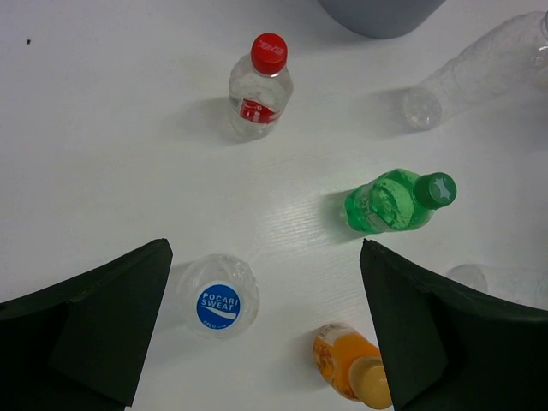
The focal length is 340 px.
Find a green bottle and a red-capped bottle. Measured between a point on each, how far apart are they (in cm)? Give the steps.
Green bottle: pixel (398, 201), depth: about 31.6 cm
Red-capped bottle: pixel (261, 85), depth: about 30.2 cm
Offset in the image plane: about 16.6 cm
Depth offset = 31.6 - 30.2 = 1.4 cm
Straight-line distance = sqrt(offset in the image plane^2 + depth offset^2) = sqrt(16.6^2 + 1.4^2) = 16.7 cm
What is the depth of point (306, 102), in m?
0.440
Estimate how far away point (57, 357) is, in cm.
7.5
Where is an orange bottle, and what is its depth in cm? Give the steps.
Pixel: (348, 363)
Edge pixels: (336, 390), (373, 345)
Apparent size = sqrt((373 - 336)^2 + (390 - 345)^2) = 58 px
Real size: about 5.7 cm
Depth = focal length * real size / apparent size = 340 * 5.7 / 58 = 33.4 cm
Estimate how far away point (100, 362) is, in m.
0.093
